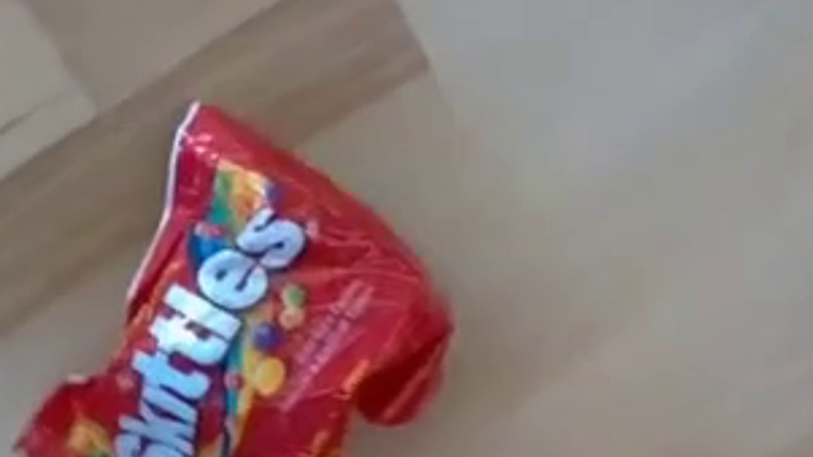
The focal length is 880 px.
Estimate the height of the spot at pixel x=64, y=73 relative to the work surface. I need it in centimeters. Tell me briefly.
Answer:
Its height is 0.0 centimeters.
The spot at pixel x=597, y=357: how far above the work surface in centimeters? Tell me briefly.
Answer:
It's 0.0 centimeters up.
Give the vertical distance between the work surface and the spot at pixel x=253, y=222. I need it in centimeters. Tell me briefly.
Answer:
Its height is 1.7 centimeters.
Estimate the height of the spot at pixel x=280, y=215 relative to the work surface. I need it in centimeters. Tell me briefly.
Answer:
It's 1.7 centimeters up.
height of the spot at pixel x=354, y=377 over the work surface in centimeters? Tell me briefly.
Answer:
Its height is 2.9 centimeters.
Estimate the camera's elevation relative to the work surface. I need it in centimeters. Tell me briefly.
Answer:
It's 15.6 centimeters up.
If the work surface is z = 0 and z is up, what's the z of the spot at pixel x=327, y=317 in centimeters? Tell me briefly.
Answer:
It's 2.4 centimeters up.
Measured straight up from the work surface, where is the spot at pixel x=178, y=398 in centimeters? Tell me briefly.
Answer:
Its height is 2.2 centimeters.
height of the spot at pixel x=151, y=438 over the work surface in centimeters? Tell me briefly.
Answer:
It's 1.6 centimeters up.
